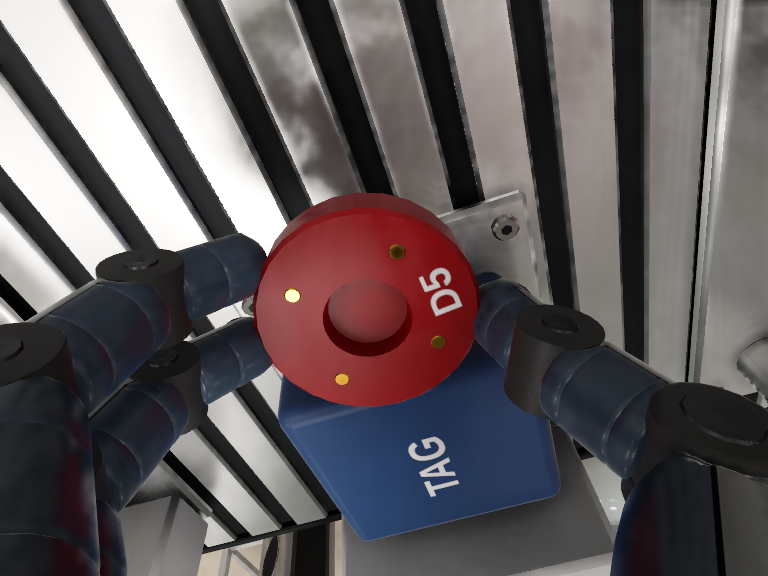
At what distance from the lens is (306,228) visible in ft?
0.362

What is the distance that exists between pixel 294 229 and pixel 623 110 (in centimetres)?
12.9

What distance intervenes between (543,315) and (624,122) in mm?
105

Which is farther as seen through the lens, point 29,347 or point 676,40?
point 676,40

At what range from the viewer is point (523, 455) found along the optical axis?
18.4cm

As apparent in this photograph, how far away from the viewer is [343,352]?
125 mm

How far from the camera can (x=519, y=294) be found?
11.8 centimetres

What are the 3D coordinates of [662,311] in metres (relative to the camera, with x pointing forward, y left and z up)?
(0.223, -0.125, -0.011)

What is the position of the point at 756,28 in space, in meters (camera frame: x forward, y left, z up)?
(0.149, -0.111, 0.078)

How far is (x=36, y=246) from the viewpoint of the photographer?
182 mm

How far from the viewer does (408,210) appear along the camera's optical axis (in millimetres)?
113

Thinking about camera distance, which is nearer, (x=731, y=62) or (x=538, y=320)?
(x=538, y=320)

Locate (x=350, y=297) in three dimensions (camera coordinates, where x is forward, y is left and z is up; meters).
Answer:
(0.124, 0.008, -0.002)

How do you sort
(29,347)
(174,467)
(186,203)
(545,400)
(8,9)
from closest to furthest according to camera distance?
(29,347)
(545,400)
(8,9)
(186,203)
(174,467)

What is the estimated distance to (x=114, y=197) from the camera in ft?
0.579

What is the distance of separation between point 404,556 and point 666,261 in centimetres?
17.1

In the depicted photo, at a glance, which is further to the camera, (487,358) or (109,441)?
(487,358)

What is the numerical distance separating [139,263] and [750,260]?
221 mm

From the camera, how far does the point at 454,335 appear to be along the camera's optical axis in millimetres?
124

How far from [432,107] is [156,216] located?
4.11 inches

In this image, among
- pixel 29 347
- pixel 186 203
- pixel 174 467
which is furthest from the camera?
pixel 174 467

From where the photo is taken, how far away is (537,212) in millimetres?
189

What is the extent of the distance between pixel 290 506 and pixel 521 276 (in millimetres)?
195
